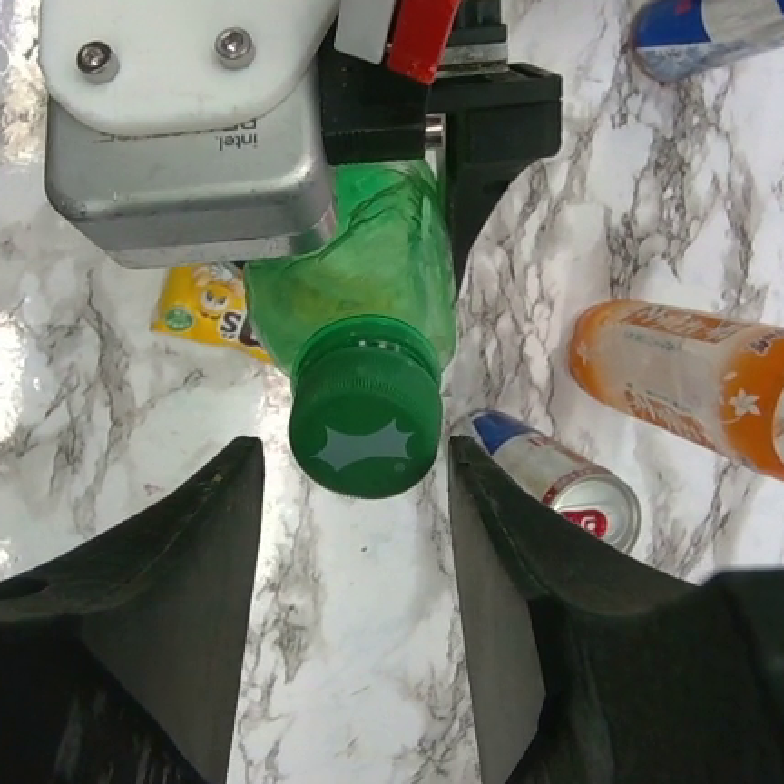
(1) The gripper tips — how far from the dark green cap at pixel (369, 409), in mm?
Solution: About 19 millimetres
(2) The gripper tips — how far from the orange bottle at pixel (772, 398), in mm?
Solution: About 218 millimetres
(3) The gripper tips — how far from the green bottle at pixel (352, 316), in mm?
Solution: About 28 millimetres
(4) The gripper tips — how far from the drink can at pixel (579, 489), in mm?
Solution: About 205 millimetres
